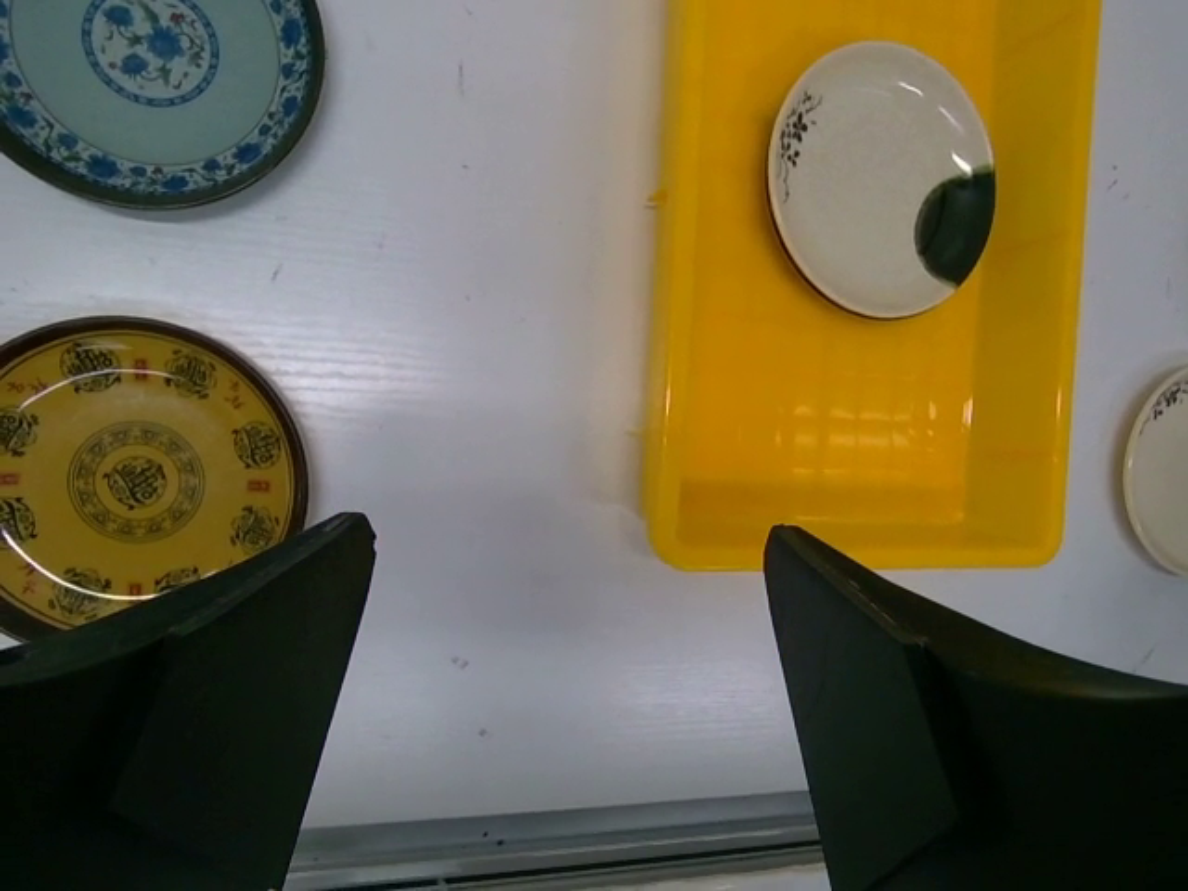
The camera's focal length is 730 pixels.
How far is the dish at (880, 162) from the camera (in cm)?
39.8
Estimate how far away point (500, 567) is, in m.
0.379
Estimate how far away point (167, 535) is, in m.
0.332
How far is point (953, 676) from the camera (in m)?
0.072
